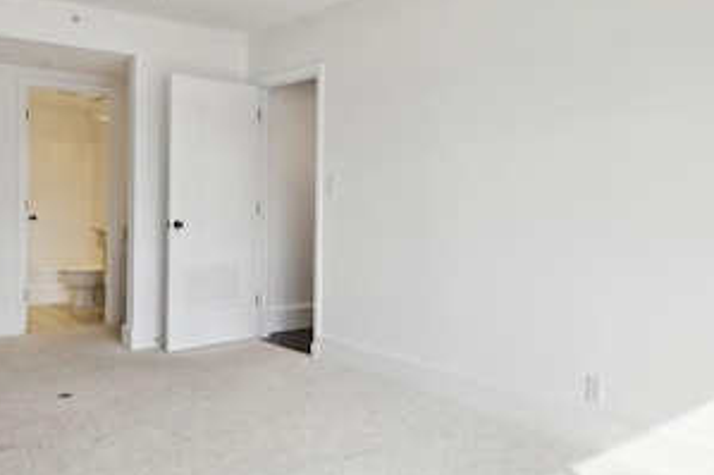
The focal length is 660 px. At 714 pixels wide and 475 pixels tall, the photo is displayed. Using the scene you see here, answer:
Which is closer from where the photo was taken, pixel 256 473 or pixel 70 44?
pixel 256 473

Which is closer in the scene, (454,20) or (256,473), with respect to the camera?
(256,473)

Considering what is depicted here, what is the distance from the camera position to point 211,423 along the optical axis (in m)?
3.25

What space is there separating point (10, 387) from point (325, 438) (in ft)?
6.28

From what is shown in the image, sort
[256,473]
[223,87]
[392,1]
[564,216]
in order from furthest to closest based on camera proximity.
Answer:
1. [223,87]
2. [392,1]
3. [564,216]
4. [256,473]

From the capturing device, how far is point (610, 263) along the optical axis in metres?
3.04

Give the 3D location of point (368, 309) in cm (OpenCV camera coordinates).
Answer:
(6, 44, 425)

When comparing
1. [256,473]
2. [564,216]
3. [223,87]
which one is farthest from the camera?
[223,87]

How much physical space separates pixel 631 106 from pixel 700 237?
2.03 ft

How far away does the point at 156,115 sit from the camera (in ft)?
15.5

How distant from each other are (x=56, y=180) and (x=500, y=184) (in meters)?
5.32

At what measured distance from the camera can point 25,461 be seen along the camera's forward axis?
2.73m

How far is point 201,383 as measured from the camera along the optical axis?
12.8ft

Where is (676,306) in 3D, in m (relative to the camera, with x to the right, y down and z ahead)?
(1.29, 0.27, 2.84)

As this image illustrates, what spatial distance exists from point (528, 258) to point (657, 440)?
0.94m

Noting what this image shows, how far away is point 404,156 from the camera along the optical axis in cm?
396

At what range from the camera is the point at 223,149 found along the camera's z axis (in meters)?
4.82

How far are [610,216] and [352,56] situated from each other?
2000 mm

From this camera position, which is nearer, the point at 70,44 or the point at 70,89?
the point at 70,44

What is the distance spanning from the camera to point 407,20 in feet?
12.8

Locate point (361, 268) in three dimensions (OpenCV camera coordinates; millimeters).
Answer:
(16, 188, 4280)

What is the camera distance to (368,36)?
414cm

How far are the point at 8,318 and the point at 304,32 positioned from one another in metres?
3.14
